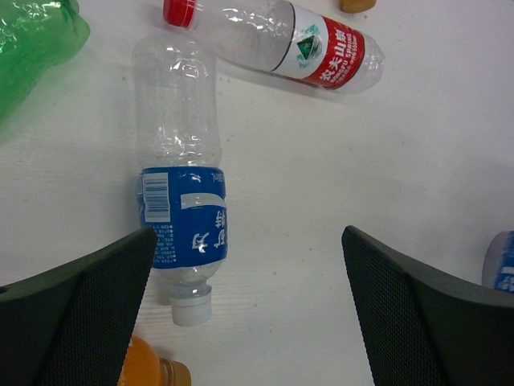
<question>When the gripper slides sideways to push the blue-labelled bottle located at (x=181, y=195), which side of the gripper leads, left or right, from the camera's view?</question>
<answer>left</answer>
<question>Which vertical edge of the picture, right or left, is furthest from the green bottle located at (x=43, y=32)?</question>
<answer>right</answer>
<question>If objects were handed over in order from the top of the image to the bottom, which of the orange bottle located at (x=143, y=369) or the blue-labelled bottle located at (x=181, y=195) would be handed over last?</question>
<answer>the orange bottle</answer>
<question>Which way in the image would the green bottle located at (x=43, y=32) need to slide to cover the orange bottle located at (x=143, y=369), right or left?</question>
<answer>right</answer>
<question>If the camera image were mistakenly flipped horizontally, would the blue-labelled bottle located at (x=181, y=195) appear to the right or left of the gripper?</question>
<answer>right</answer>
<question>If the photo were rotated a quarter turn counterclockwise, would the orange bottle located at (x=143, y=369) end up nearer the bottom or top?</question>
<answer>bottom</answer>
